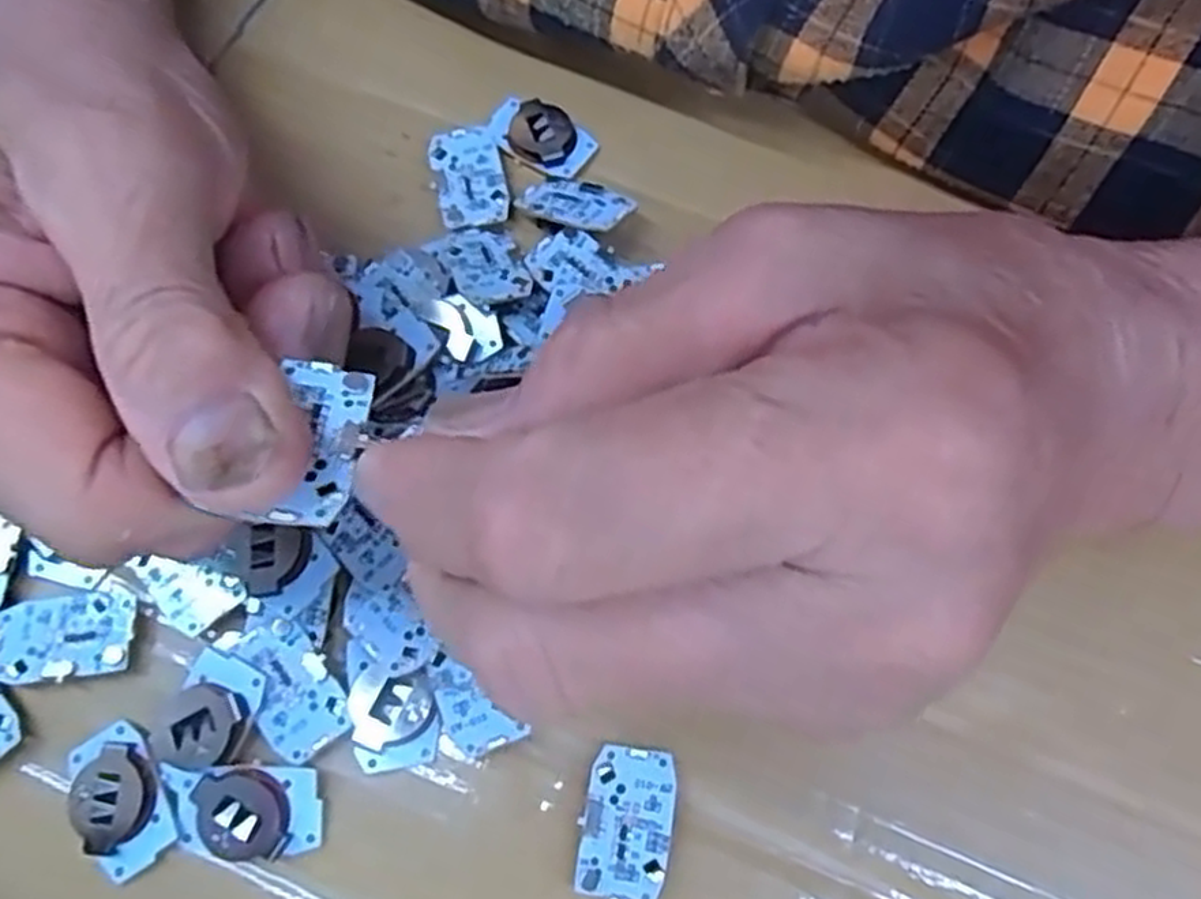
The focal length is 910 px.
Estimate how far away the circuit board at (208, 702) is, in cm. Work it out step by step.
Edge pixels: (239, 658), (180, 770)
Physical size ~ 2.7 cm
Apparent size = sqrt((239 - 180)**2 + (770 - 658)**2) = 127 px
Distance = focal length * physical size / apparent size = 910 * 2.7 / 127 = 19.3 cm
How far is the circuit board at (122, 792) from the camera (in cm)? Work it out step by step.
Edge pixels: (91, 738), (143, 873)
Physical size ~ 3.0 cm
Apparent size = sqrt((143 - 91)**2 + (873 - 738)**2) = 145 px
Distance = focal length * physical size / apparent size = 910 * 3.0 / 145 = 18.8 cm
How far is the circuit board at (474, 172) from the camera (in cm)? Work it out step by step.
Edge pixels: (458, 128), (480, 228)
Physical size ~ 2.7 cm
Apparent size = sqrt((480 - 458)**2 + (228 - 128)**2) = 102 px
Distance = focal length * physical size / apparent size = 910 * 2.7 / 102 = 24.1 cm
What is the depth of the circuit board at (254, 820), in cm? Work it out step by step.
Edge pixels: (177, 820), (323, 805)
Physical size ~ 3.0 cm
Apparent size = sqrt((323 - 177)**2 + (820 - 805)**2) = 147 px
Distance = focal length * physical size / apparent size = 910 * 3.0 / 147 = 18.6 cm
